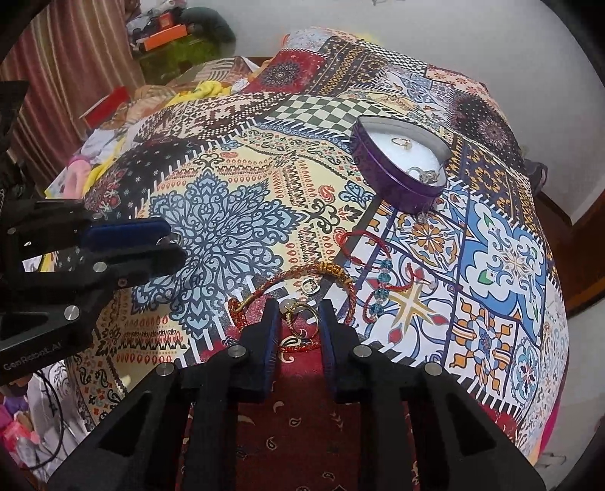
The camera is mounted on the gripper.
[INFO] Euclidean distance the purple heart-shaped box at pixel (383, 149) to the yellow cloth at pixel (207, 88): 56.9 centimeters
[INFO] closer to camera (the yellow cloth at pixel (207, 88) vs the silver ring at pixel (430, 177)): the silver ring
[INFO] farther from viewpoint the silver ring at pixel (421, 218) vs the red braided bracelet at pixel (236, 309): the silver ring
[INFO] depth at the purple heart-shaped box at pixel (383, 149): 17.9 centimeters
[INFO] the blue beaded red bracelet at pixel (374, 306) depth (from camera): 12.3 centimeters
